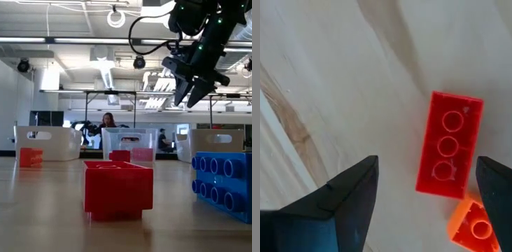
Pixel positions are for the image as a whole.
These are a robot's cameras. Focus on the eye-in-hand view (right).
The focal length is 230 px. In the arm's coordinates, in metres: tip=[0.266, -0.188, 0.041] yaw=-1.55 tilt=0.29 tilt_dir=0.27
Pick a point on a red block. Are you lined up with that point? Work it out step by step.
Red block: at (449, 143)
Where the gripper would land: (430, 155)
Error right in the picture ≈ 0.011 m
Error up in the picture ≈ 0.008 m
Picture right, in the arm's axes = (cos(yaw), sin(yaw)) = (cos(-1.55), sin(-1.55)) = (0.021, -1.000)
Picture up, in the arm's axes = (-sin(yaw), cos(yaw)) = (1.000, 0.021)
Move = error right · picture right + error up · picture up = 0.011 · (0.021, -1.000) + 0.008 · (1.000, 0.021) = (0.008, -0.011) m
Goal = tip + move = (0.266, -0.188) + (0.008, -0.011) = (0.274, -0.199) m
Length of the move = √(0.008² + (-0.011)²) = 0.014 m
Lined up (within 0.02 m)? 0.014 < 0.02, so yes
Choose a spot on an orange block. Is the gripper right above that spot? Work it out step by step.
Orange block: at (476, 231)
Where the gripper would land: (430, 155)
Error right in the picture ≈ 0.029 m
Error up in the picture ≈ -0.050 m
Picture right, in the arm's axes = (cos(yaw), sin(yaw)) = (cos(-1.55), sin(-1.55)) = (0.021, -1.000)
Picture up, in the arm's axes = (-sin(yaw), cos(yaw)) = (1.000, 0.021)
Move = error right · picture right + error up · picture up = 0.029 · (0.021, -1.000) + (-0.050) · (1.000, 0.021) = (-0.049, -0.030) m
Goal = tip + move = (0.266, -0.188) + (-0.049, -0.030) = (0.217, -0.218) m
Length of the move = √((-0.049)² + (-0.030)²) = 0.057 m
Lined up (within 0.02 m)? 0.057 ≥ 0.02, so no
